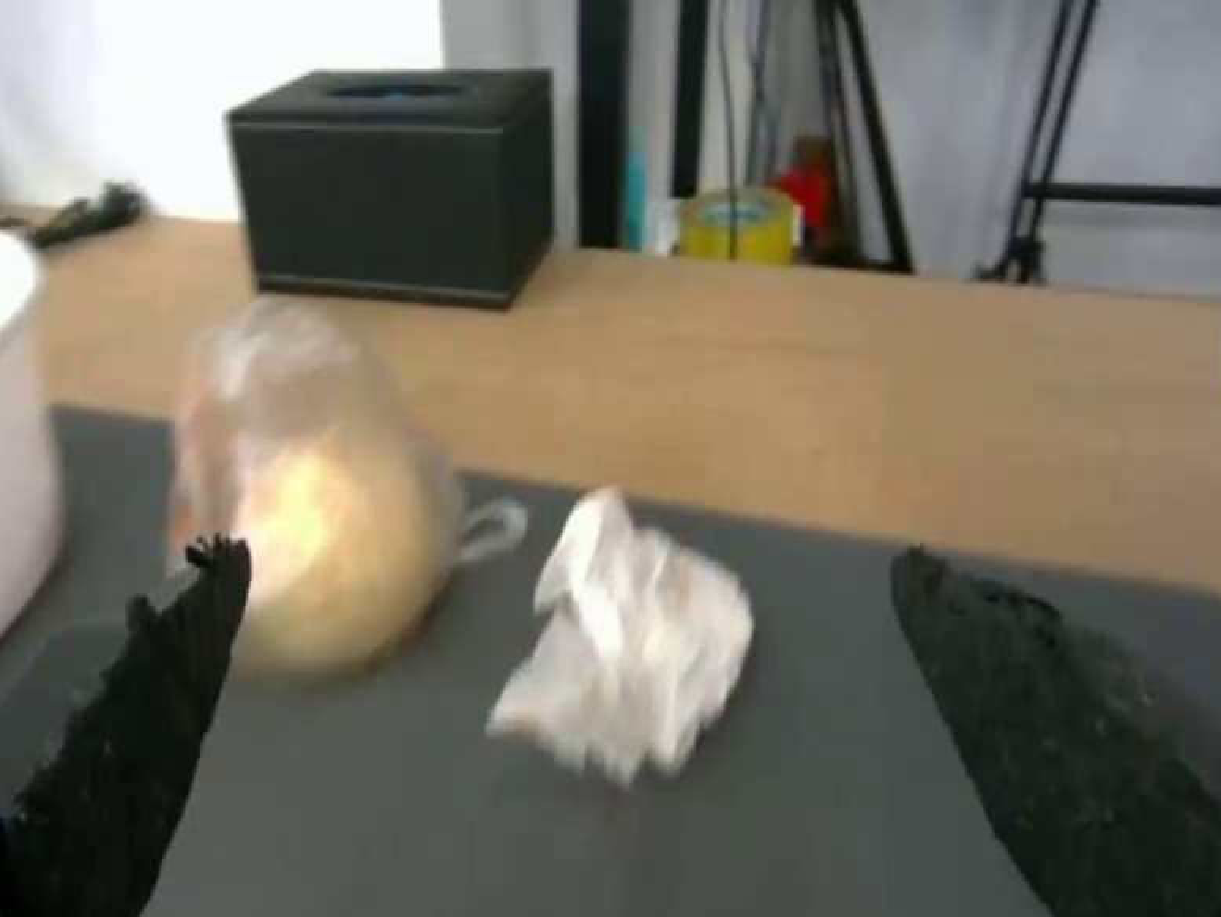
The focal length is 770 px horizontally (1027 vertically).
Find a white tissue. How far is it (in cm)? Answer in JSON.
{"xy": [631, 668], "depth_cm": 24.3}
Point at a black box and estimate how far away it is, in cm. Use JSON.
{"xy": [390, 183], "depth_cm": 50.7}
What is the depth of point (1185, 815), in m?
0.07
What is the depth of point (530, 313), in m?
0.51
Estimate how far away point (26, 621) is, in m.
0.31
